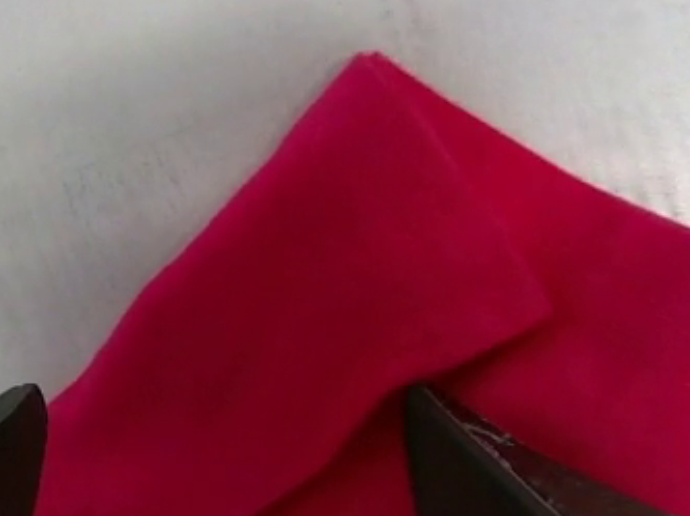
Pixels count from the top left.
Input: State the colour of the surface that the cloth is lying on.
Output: The surface is a whitish grey.
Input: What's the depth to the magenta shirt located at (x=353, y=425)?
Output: About 15.4 centimetres.
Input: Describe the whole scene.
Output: A piece of plain crimson-pink fabric lies on a pale surface, with one part folded over the rest. Dark gripper fingers reach in from the bottom of the view, one at the left corner and one right by the fabric's fold.
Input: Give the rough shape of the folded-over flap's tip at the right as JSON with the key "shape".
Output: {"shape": "pointed corner"}
